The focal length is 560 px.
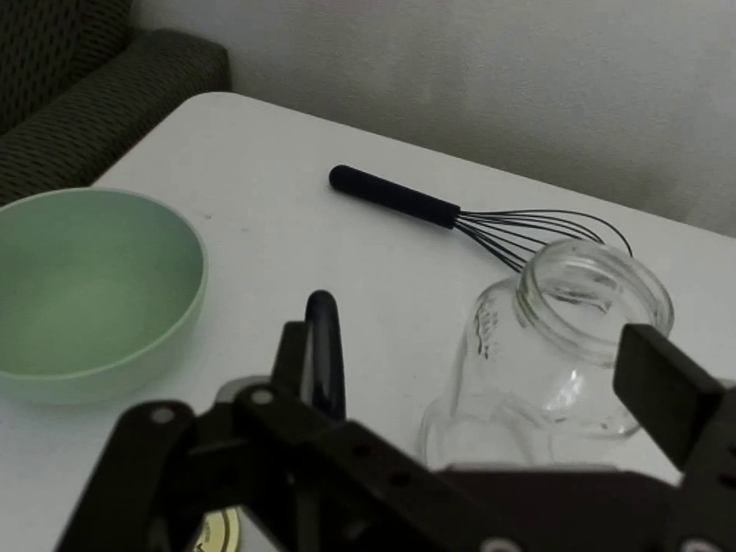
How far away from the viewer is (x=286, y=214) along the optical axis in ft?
1.59

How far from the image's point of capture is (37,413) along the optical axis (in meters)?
0.34

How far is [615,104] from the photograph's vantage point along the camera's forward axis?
0.69m

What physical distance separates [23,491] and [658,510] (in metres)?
0.33

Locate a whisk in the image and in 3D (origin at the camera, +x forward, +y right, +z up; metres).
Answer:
[402,197], at (0.498, 0.030, 0.070)

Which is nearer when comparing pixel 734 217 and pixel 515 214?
pixel 515 214

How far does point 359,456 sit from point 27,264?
351 mm

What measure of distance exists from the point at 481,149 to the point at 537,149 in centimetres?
7.7

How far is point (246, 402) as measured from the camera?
112mm

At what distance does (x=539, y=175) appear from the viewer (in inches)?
31.29

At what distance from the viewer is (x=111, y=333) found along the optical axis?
0.37 m

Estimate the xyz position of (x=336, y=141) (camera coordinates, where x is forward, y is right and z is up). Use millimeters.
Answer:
(577, -33, 138)

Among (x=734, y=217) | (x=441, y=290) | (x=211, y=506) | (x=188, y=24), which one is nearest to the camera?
(x=211, y=506)

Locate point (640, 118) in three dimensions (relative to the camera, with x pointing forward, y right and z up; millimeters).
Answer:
(693, 334, 193)

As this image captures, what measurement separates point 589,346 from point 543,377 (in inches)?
0.81

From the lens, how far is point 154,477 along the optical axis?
0.09 meters

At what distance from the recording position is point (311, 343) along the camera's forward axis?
0.475ft

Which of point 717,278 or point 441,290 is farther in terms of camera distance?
point 717,278
